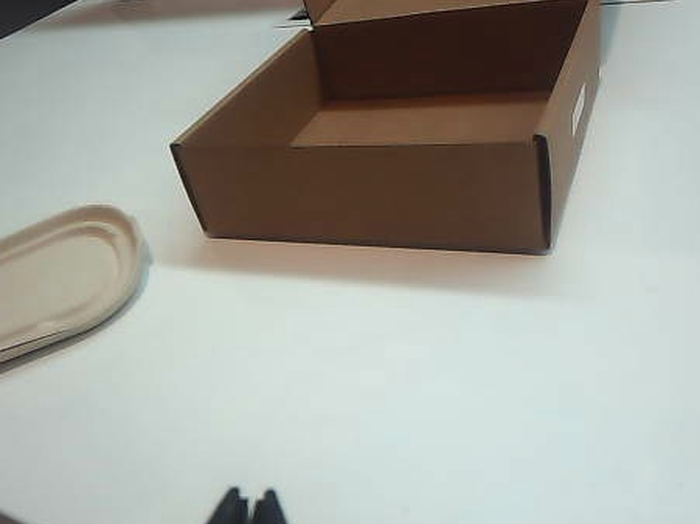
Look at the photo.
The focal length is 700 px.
(1) Relative to the camera, is pixel (616, 144) nearer than pixel (432, 450)? (Y/N)
Solution: N
(2) Give a pixel on any paper box, and its distance along the optical axis in cm.
Solution: (412, 131), 48.1 centimeters
(3) Which is the more faraway one, pixel (697, 92) or pixel (512, 358)?
Solution: pixel (697, 92)
